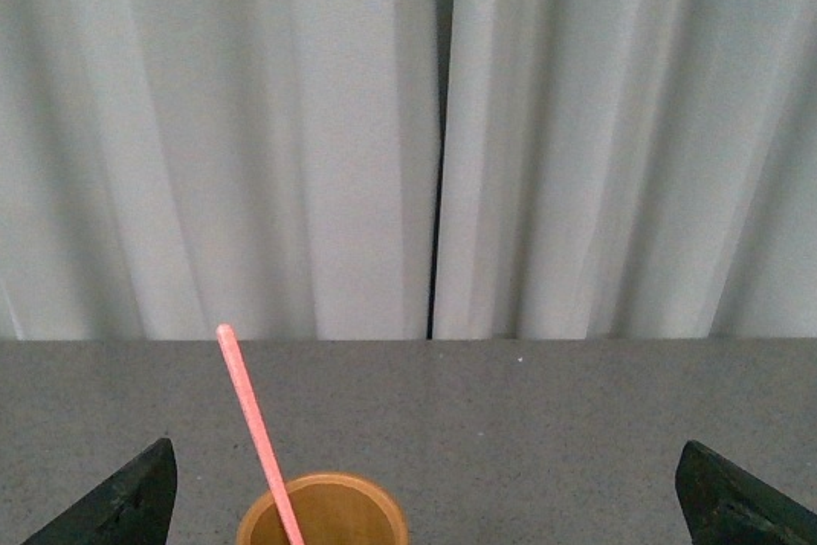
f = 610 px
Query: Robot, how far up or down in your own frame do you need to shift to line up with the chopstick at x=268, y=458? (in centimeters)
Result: Down: 14.1 centimeters.
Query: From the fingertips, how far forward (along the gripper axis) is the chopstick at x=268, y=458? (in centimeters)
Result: 15.1 centimeters.
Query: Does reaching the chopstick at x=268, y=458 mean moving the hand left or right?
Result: Left.
